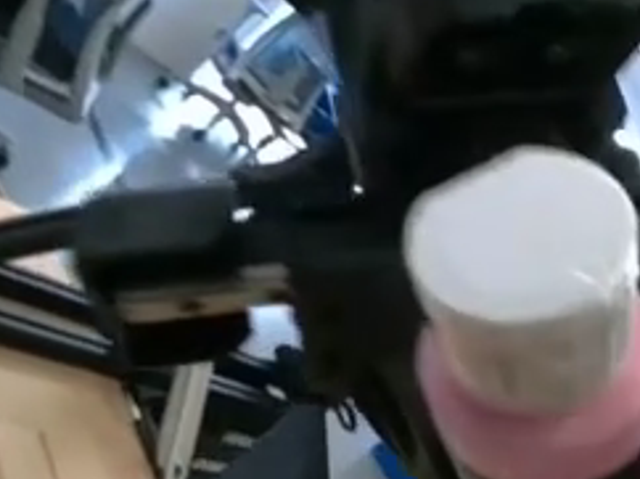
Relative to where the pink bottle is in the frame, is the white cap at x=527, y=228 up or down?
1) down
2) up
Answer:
2
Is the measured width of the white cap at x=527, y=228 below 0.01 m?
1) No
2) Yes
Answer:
1
